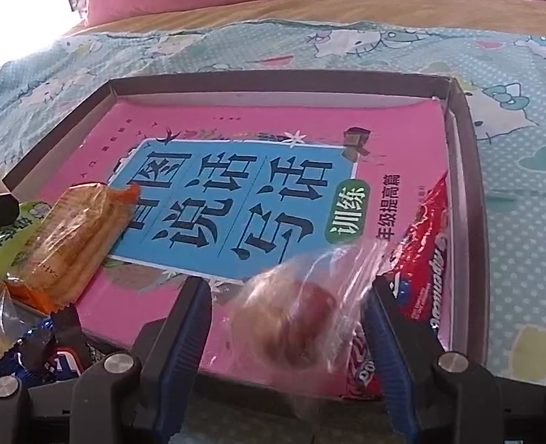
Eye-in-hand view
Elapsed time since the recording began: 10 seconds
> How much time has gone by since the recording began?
10 seconds have gone by since the recording began.
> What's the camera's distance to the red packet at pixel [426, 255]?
roughly 5.8 inches
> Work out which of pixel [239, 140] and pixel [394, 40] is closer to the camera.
pixel [239, 140]
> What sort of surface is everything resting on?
A bed with patterned bedding
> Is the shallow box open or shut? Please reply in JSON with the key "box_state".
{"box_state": "open"}
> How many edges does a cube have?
A cube has 12 edges.
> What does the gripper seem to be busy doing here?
Moving a bagged item at the box
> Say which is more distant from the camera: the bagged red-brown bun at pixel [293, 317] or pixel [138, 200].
pixel [138, 200]
